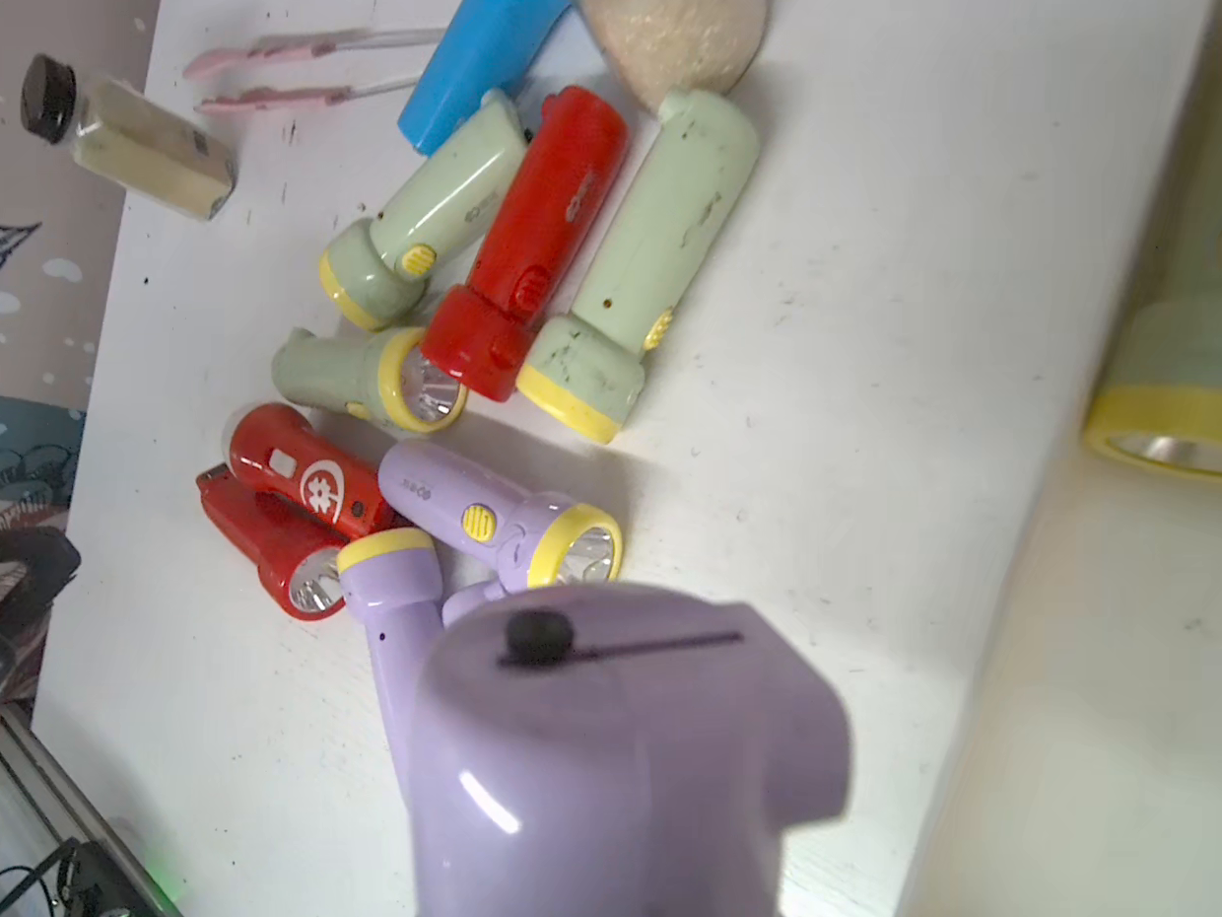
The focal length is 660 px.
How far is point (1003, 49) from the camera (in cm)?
21.5
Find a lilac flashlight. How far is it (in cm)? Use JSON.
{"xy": [547, 539], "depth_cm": 24.7}
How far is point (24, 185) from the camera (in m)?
0.551
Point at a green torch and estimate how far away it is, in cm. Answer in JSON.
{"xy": [579, 380], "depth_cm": 24.7}
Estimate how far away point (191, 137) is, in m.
0.443
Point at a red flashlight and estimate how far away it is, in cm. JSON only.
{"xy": [475, 346], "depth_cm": 28.0}
